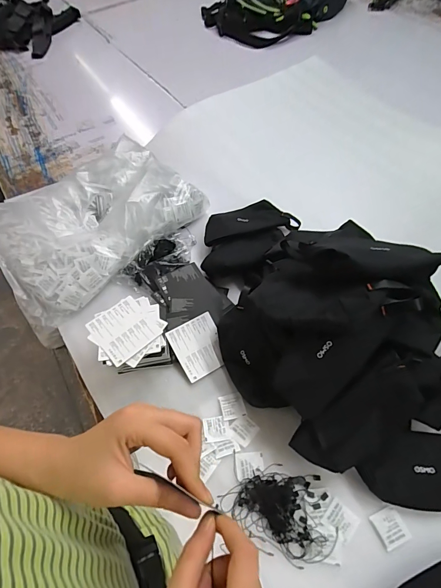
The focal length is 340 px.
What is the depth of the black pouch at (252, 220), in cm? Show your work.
Opposite edges: (204, 242), (300, 221)
Physical span ≈ 21.5 cm
Span in the image = sqrt((300 - 204)^2 + (242 - 221)^2) = 98 px
Depth = focal length * physical span / span in the image = 340 * 21.5 / 98 = 74.6 cm
